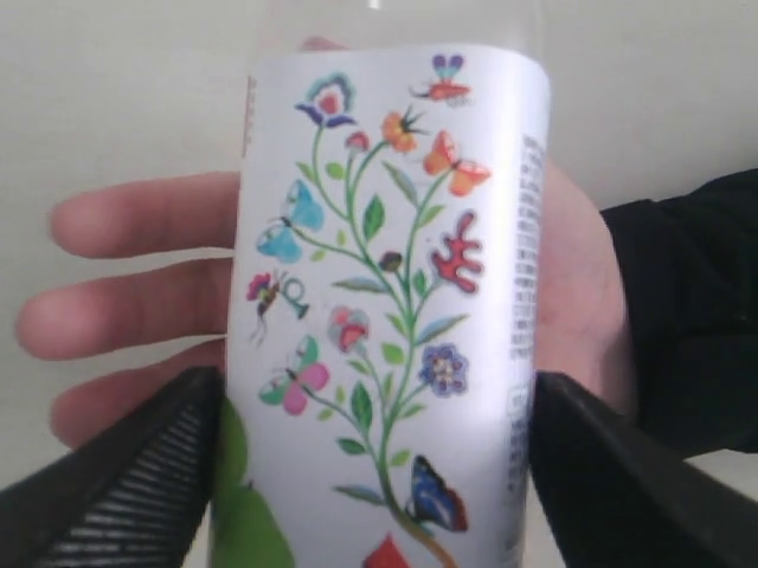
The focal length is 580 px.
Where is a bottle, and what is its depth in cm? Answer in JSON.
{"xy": [380, 372], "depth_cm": 9.3}
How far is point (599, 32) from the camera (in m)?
0.267
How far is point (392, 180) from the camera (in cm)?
9.5
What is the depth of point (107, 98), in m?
0.243
